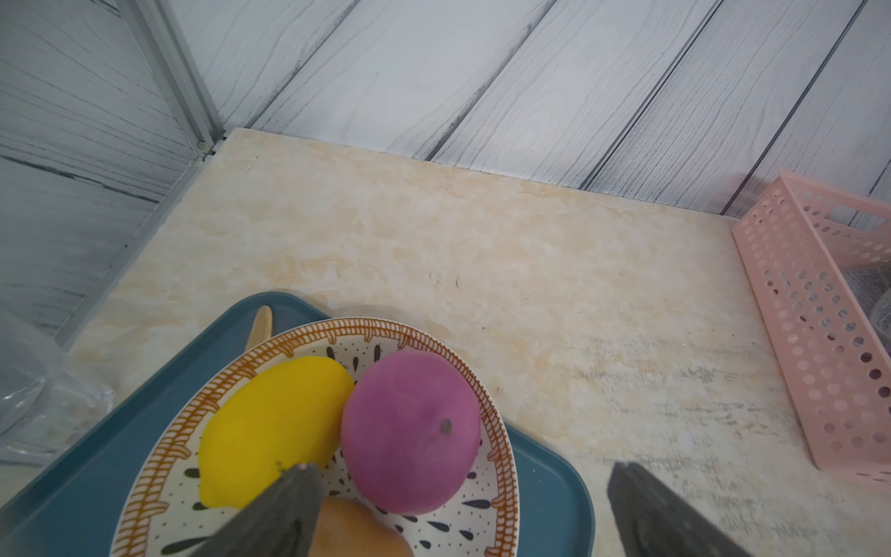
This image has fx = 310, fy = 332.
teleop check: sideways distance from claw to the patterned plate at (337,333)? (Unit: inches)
left: 3.2 inches
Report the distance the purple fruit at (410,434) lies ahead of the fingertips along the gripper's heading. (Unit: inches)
roughly 1.8 inches
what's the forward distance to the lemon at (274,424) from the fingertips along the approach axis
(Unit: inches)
roughly 2.2 inches
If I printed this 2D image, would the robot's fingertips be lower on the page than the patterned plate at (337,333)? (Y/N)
Y
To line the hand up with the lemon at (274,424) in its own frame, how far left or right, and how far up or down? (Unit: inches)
left: 3.7 inches; down: 1.9 inches
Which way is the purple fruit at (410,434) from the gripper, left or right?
left
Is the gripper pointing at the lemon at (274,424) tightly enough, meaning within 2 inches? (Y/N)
N
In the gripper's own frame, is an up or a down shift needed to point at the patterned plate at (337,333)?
down
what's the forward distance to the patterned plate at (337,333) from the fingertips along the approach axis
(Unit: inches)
roughly 4.9 inches
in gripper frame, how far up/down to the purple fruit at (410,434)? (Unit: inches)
down: 1.7 inches
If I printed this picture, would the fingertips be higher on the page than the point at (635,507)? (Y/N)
Y
